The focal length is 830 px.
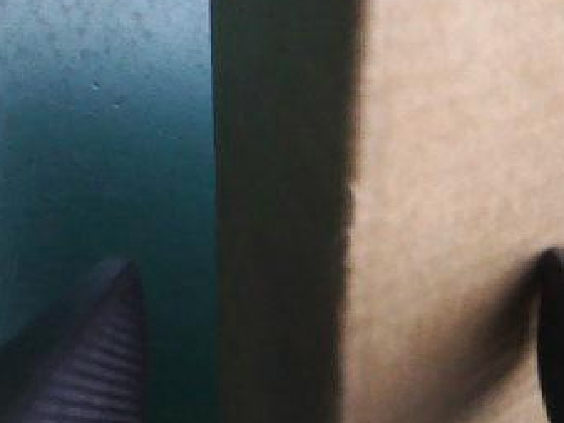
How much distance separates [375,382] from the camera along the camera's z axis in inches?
4.21

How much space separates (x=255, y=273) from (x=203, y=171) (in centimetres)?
19.3

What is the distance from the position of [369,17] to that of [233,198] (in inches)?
2.45

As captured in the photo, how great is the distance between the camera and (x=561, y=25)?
0.098 meters

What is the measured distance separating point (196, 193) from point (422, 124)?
0.234 m

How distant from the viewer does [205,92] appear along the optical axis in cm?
32.2

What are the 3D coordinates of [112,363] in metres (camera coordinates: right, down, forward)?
(-0.021, 0.019, 0.108)

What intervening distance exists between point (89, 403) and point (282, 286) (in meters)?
0.029

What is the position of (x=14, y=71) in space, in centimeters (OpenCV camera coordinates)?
(-9.3, -4.9, 29.2)

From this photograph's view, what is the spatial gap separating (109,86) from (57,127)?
0.024 meters

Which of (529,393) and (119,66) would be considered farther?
(119,66)

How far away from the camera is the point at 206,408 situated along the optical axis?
0.321m

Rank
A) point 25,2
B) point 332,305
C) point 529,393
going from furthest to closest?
point 25,2
point 529,393
point 332,305

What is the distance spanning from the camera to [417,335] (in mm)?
108

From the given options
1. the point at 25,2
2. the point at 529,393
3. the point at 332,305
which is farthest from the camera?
the point at 25,2

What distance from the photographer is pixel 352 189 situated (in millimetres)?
89

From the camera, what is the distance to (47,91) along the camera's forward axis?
29.6 cm

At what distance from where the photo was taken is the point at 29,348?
9.5 cm

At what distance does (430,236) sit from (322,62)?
0.026m

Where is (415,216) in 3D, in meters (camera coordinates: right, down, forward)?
(0.016, 0.001, 0.097)

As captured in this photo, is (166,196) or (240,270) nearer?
(240,270)

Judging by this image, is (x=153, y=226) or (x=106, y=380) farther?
(x=153, y=226)

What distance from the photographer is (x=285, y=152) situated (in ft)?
0.345
